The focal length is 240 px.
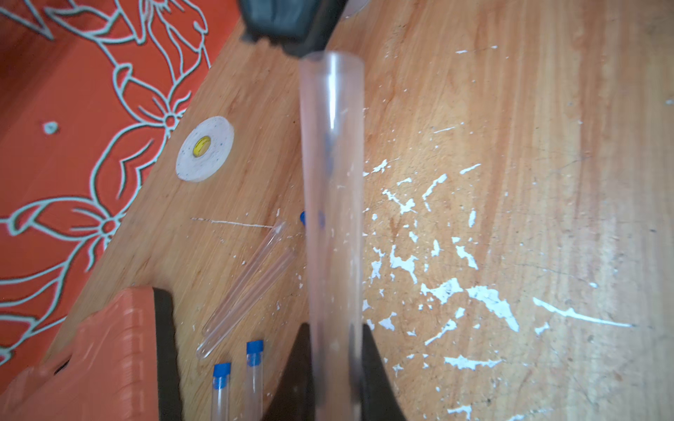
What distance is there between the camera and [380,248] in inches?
9.12

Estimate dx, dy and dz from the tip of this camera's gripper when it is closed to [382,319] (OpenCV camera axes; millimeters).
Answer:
(36, 45, 113)

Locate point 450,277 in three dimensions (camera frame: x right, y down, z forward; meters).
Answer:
(0.093, 0.059, 0.200)

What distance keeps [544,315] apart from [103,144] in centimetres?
67.1

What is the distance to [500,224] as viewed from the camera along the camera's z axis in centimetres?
19.9

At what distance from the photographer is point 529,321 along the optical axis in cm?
17.0

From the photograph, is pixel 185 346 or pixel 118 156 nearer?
pixel 185 346

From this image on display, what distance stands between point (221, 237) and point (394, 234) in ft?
0.78

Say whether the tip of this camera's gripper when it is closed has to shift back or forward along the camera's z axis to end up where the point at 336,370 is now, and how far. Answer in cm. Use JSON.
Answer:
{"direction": "back", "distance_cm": 2.7}

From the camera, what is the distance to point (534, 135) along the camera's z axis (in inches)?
8.45

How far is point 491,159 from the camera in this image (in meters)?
0.22

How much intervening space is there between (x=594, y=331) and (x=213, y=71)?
2.252 ft

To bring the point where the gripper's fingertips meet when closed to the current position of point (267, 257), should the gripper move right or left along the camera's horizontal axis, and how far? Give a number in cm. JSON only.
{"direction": "left", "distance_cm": 8.8}

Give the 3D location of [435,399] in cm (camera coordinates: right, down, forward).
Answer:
(7.0, 13.6, 17.5)

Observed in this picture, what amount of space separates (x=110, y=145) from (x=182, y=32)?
0.27 meters

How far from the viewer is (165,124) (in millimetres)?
518

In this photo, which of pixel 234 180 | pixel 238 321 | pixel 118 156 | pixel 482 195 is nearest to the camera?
pixel 482 195

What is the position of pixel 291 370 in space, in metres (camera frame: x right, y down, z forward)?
(-0.014, 0.044, 0.067)

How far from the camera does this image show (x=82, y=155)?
16.40 inches

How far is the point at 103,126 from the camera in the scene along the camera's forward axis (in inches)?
17.09

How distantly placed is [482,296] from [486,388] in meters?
0.06

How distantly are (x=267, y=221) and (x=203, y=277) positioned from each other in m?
0.11

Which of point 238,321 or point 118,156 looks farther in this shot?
point 118,156

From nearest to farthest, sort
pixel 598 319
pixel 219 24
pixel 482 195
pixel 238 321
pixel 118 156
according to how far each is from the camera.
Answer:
pixel 598 319 → pixel 482 195 → pixel 238 321 → pixel 118 156 → pixel 219 24

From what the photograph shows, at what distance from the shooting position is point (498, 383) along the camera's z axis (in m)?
0.17

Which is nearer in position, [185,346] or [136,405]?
[136,405]

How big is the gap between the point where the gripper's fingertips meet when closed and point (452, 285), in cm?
13.8
